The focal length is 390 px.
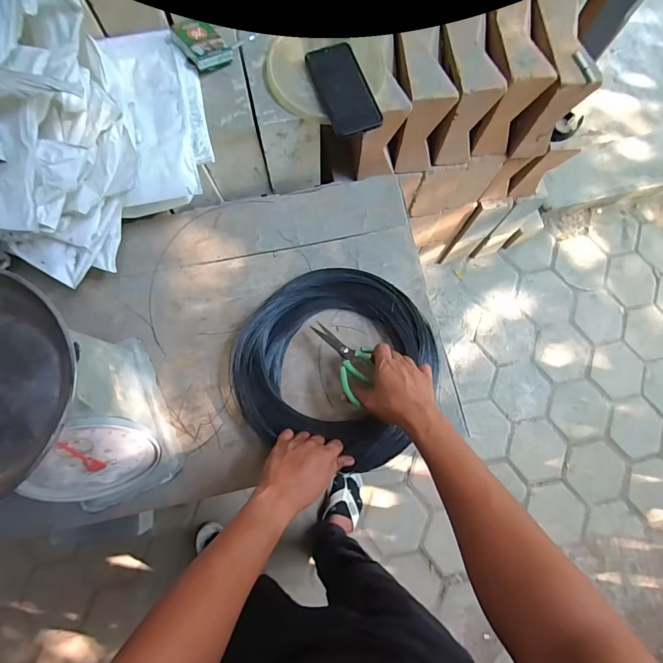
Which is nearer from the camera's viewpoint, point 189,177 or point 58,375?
point 58,375

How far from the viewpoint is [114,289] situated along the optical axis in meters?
0.709

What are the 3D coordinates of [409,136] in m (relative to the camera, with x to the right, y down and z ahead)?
(0.147, -0.366, 0.741)

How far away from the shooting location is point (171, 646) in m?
0.317

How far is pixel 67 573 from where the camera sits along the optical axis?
1.214 meters

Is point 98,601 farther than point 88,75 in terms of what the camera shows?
Yes

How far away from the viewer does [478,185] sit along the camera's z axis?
38.61 inches

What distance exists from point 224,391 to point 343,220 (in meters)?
0.382

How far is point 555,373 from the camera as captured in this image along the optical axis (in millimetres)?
1419

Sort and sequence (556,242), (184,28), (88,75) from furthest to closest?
(556,242) → (184,28) → (88,75)

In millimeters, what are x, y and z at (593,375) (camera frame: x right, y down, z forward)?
(954, 160, 1435)

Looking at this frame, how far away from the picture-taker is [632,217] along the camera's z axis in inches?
62.99

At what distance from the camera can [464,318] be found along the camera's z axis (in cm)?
142.5

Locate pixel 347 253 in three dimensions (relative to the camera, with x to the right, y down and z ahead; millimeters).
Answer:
(30, -147, 737)

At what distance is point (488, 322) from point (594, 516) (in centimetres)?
73.4

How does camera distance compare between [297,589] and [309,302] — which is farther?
[297,589]

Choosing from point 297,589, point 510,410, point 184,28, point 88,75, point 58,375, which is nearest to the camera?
point 58,375

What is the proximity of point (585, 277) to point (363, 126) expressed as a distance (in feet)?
4.192

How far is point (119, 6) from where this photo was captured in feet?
2.030

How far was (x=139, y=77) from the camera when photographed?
2.036ft

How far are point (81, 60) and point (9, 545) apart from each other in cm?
137.9

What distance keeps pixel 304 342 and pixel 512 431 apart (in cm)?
100.1

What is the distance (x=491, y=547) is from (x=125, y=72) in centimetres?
81.8
